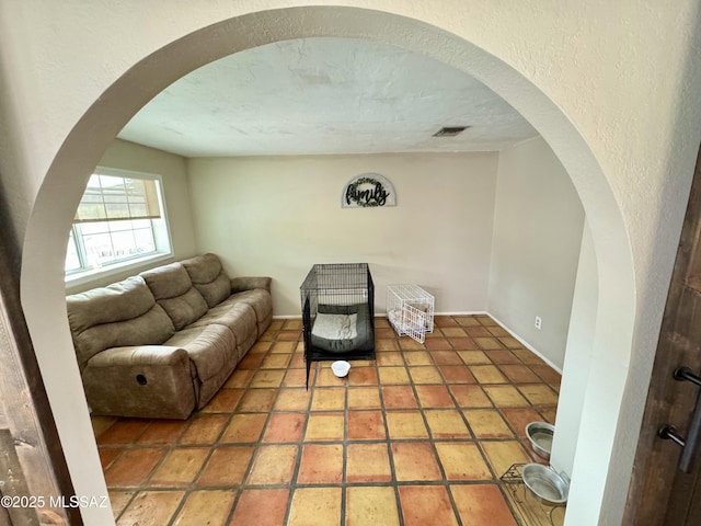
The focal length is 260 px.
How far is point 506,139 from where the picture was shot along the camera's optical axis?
8.88ft

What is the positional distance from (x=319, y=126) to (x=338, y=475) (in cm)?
240

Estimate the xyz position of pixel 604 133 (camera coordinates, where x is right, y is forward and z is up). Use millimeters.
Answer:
(579, 602, 296)

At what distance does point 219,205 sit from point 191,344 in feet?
6.46

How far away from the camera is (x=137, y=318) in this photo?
2.12 metres

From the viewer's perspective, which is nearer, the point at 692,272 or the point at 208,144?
the point at 692,272

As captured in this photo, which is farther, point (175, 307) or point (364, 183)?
point (364, 183)

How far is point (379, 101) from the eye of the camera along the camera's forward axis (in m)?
1.67

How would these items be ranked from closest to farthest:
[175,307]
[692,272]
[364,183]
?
[692,272], [175,307], [364,183]

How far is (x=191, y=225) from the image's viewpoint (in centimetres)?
336

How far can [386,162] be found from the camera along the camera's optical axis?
3285 mm

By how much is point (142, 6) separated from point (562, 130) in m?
0.97

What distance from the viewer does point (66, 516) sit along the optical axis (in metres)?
0.74

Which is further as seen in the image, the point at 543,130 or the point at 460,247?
the point at 460,247

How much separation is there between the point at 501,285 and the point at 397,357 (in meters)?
1.70

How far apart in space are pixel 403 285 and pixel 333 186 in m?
1.60

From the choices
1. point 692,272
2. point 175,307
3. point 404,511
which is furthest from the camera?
point 175,307

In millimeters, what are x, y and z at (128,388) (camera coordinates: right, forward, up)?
(-1493, 1773, -844)

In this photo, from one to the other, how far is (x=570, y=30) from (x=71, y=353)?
1.52 m

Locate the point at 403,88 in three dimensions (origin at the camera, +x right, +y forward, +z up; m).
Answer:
(0.30, 1.50, 0.99)

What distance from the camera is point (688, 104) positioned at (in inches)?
23.3

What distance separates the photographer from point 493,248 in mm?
3453

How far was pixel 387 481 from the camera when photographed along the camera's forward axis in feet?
4.71
